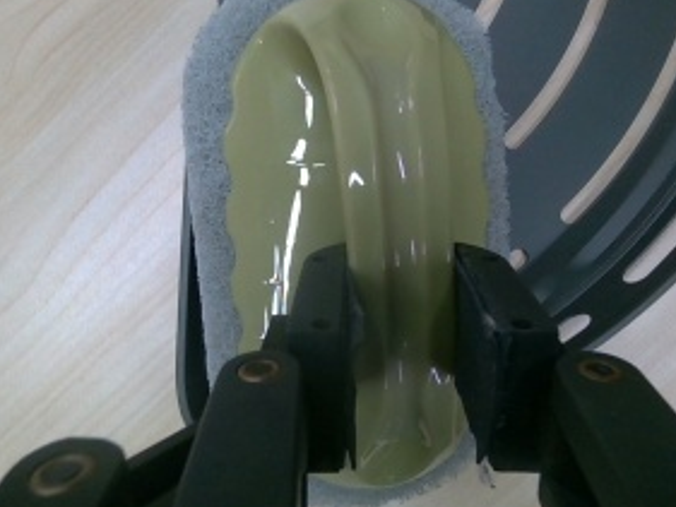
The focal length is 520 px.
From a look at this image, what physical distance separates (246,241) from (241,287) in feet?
0.033

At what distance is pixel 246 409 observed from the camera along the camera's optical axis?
0.064 metres

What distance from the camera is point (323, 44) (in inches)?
3.49

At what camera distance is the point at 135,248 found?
20.9 centimetres

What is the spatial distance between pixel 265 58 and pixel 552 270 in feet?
0.550

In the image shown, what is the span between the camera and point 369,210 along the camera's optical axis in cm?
9.0

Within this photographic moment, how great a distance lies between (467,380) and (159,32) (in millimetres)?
174

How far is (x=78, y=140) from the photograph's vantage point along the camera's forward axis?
0.659ft

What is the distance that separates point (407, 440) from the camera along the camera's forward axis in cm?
9.7

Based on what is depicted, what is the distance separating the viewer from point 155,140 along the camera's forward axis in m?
0.203

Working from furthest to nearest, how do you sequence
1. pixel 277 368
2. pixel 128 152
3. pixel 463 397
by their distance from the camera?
pixel 128 152 > pixel 463 397 > pixel 277 368

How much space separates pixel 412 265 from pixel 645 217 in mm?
173

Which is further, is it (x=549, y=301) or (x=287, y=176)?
(x=549, y=301)

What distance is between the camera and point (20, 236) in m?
0.205

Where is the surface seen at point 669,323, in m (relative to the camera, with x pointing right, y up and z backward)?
(0.149, -0.031, -0.229)

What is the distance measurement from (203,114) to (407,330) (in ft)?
0.199

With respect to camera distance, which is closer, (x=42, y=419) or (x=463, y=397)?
(x=463, y=397)

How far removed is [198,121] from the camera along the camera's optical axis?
4.33 inches

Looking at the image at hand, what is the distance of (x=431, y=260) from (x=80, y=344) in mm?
174

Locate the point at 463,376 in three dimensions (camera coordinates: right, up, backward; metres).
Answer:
(0.022, -0.022, -0.093)

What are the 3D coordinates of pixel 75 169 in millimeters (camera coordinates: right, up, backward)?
(-101, 32, -202)

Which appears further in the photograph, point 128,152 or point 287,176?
point 128,152

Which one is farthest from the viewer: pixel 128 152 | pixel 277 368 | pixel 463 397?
pixel 128 152
